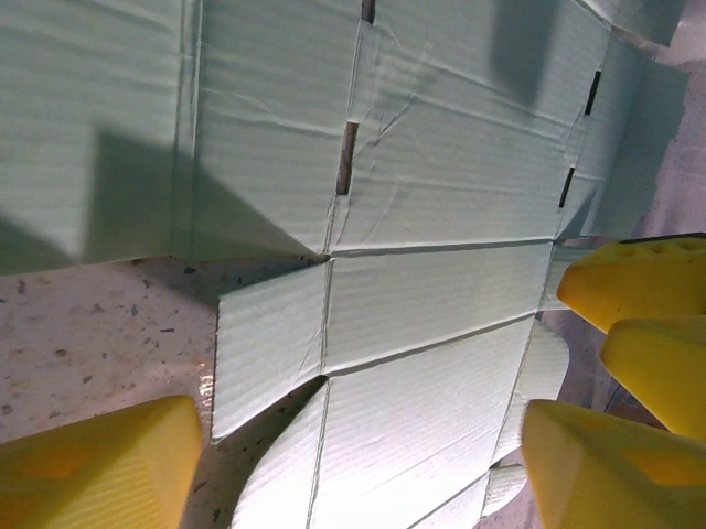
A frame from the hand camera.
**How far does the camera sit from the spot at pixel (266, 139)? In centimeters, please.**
Somewhere near 10.3 cm.

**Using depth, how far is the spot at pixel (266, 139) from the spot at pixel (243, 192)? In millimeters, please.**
They're about 14 mm apart.

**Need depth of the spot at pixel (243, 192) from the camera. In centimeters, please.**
Around 10.3 cm.

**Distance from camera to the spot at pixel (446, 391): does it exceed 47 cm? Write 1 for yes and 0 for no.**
0

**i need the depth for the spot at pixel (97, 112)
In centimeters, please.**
It's roughly 8.0 cm from the lens.

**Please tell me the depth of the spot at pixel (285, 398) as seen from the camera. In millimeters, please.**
129 mm or so.

